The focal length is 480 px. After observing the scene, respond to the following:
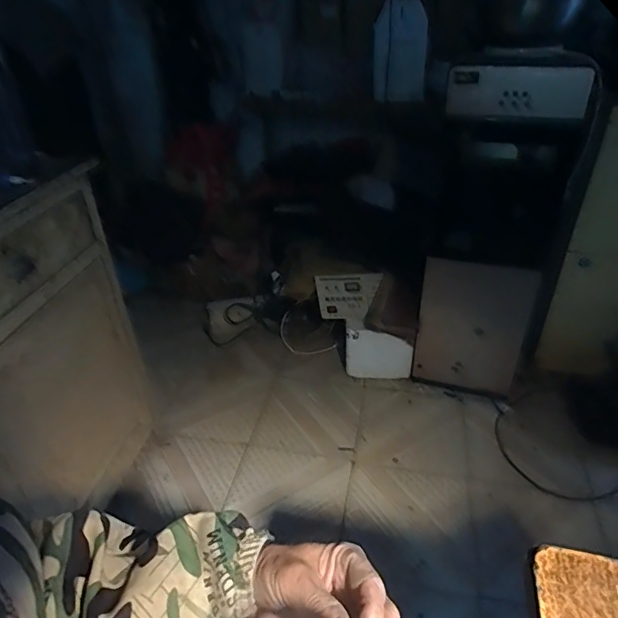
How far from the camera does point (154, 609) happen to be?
0.333 m

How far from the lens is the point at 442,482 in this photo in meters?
1.228

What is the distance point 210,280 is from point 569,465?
1302mm

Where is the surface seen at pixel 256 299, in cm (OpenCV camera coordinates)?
(-19.5, -3.7, 179.9)

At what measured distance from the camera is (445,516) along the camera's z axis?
3.753 ft

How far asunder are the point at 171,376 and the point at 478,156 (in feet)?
3.657

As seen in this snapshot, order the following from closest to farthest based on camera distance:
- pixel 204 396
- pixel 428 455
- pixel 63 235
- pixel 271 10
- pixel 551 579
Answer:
1. pixel 551 579
2. pixel 63 235
3. pixel 428 455
4. pixel 204 396
5. pixel 271 10

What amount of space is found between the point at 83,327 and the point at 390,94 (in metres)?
1.191

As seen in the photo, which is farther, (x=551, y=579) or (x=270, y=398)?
(x=270, y=398)

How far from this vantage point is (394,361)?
1.513m

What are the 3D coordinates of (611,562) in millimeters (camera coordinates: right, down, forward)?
(173, 145, 274)

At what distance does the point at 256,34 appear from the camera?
1692 millimetres

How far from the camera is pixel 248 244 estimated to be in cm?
180.2

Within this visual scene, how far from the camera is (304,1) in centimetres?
165.2

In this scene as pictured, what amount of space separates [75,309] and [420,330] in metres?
0.964

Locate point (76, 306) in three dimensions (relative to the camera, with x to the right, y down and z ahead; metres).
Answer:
(-0.484, -0.006, 0.997)

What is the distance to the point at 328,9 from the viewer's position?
166.7cm

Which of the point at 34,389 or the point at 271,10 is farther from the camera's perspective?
the point at 271,10

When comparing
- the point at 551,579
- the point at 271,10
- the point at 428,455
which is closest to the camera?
the point at 551,579

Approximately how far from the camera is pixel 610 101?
1145 mm

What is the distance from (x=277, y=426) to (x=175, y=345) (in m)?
0.543

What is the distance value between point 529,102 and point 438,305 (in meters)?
0.590

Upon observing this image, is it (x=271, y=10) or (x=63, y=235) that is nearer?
(x=63, y=235)
